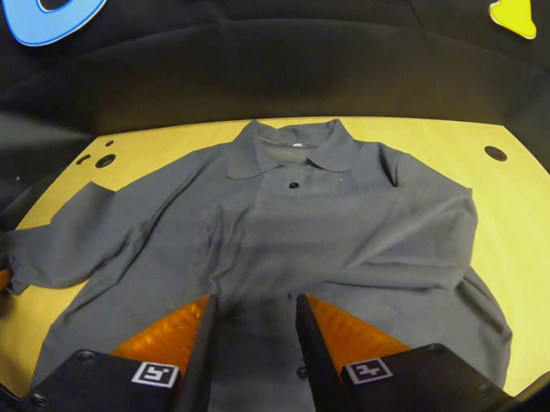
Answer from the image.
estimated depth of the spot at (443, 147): 41 centimetres
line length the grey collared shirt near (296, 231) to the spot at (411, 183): 18 centimetres
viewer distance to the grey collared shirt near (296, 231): 31 centimetres
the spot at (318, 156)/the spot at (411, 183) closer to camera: the spot at (411, 183)
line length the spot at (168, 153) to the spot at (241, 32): 30 centimetres
